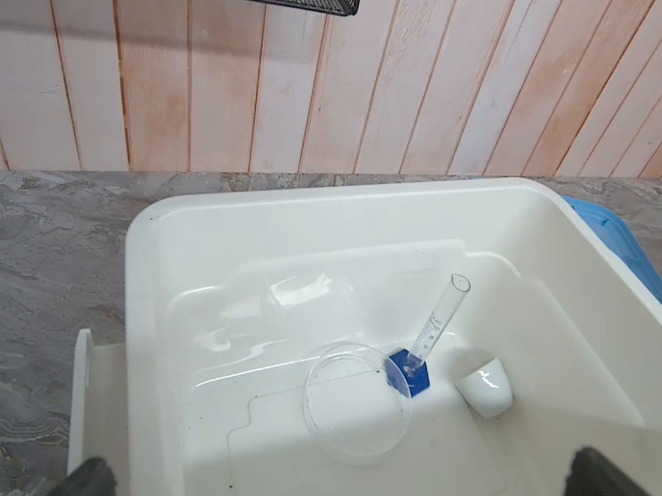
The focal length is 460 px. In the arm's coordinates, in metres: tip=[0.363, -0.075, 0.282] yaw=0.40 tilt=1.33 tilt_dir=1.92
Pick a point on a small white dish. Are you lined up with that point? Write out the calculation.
Small white dish: at (484, 386)
Going straight down, the gripper lands: below the image
Error right in the image ~ 0.181 m
Error up in the image ~ 0.176 m
Image right, in the arm's axes = (cos(yaw), sin(yaw)) = (cos(0.40), sin(0.40)) = (0.921, 0.389)
Image up, in the arm's axes = (-sin(yaw), cos(yaw)) = (-0.389, 0.921)
Move = error right * image right + error up * image up = 0.181 * (0.921, 0.389) + 0.176 * (-0.389, 0.921) = (0.098, 0.233) m
Target = tip + move = (0.363, -0.075) + (0.098, 0.233) = (0.461, 0.158) m
Length of the move = sqrt(0.098**2 + 0.233**2) = 0.253 m
Lined up (within 0.02 m)? 0.253 >= 0.02, so no
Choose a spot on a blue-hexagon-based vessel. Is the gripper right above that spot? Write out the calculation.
Blue-hexagon-based vessel: at (410, 369)
Going straight down, the gripper lands: below the image
Error right in the image ~ 0.121 m
Error up in the image ~ 0.195 m
Image right, in the arm's axes = (cos(yaw), sin(yaw)) = (cos(0.40), sin(0.40)) = (0.921, 0.389)
Image up, in the arm's axes = (-sin(yaw), cos(yaw)) = (-0.389, 0.921)
Move = error right * image right + error up * image up = 0.121 * (0.921, 0.389) + 0.195 * (-0.389, 0.921) = (0.036, 0.227) m
Target = tip + move = (0.363, -0.075) + (0.036, 0.227) = (0.399, 0.152) m
Length of the move = sqrt(0.036**2 + 0.227**2) = 0.230 m
Lined up (within 0.02 m)? 0.230 >= 0.02, so no
